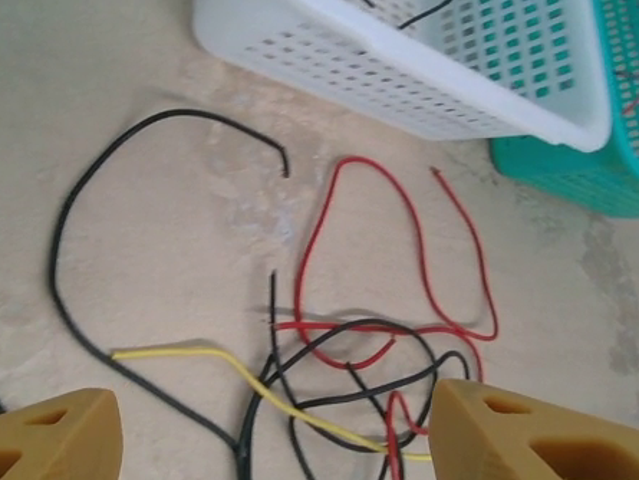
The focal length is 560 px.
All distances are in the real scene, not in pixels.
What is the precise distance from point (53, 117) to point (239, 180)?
0.10 meters

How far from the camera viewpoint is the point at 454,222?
1.316ft

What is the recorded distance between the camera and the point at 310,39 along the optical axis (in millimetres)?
238

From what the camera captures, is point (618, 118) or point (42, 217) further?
point (618, 118)

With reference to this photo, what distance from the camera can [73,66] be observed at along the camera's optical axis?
0.24 meters

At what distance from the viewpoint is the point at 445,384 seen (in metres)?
0.09

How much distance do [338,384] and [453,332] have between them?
9.9 centimetres

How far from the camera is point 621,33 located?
0.59 metres

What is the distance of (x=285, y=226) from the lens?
30.0cm

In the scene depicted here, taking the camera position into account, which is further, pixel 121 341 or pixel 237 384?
pixel 237 384

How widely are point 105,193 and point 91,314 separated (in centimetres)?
5.2

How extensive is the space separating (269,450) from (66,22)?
21.9 centimetres

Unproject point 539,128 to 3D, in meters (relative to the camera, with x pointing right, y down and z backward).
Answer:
(0.108, -0.055, -0.284)

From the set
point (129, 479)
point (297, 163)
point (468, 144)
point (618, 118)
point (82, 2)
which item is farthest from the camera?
point (468, 144)

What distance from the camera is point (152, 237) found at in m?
0.25

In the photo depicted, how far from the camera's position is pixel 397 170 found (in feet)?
1.22

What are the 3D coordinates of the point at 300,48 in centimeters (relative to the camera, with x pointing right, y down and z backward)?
(-0.9, -8.7, -25.1)

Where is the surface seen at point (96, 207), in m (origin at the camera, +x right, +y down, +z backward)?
(-0.096, -0.014, -0.233)

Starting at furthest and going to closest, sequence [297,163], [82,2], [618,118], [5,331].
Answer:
[618,118], [297,163], [82,2], [5,331]

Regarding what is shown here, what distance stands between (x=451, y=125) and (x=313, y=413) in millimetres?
184

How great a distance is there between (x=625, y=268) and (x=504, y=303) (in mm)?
221

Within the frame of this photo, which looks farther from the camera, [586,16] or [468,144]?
[468,144]

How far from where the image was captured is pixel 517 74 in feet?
1.22
